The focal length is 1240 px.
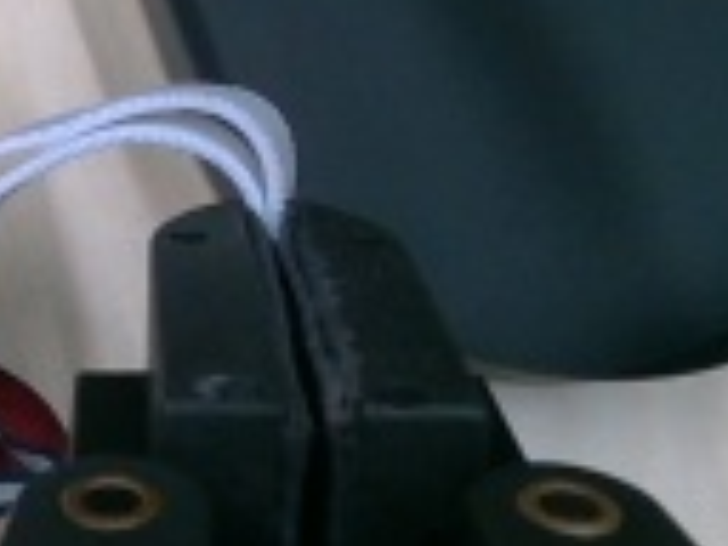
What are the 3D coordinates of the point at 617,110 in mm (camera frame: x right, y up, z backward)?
(51, 34, -267)

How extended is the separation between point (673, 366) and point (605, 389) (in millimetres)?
15

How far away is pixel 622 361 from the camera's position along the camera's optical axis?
261mm

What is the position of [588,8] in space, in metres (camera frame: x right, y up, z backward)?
(0.046, 0.056, -0.268)

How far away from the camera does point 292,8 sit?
0.826 feet

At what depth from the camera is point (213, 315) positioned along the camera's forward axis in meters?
0.087

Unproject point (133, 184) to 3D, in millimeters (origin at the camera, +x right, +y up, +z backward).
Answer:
(-46, 17, -241)

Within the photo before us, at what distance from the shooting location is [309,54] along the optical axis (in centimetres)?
25.1

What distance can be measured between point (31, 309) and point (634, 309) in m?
0.121

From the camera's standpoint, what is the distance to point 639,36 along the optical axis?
0.270m

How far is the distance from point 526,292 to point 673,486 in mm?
48

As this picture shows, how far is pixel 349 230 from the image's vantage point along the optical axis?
0.344ft

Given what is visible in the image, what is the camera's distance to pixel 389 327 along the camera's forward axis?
8.6 cm

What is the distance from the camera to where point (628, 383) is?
0.865 feet

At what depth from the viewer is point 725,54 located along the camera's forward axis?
27.5 centimetres
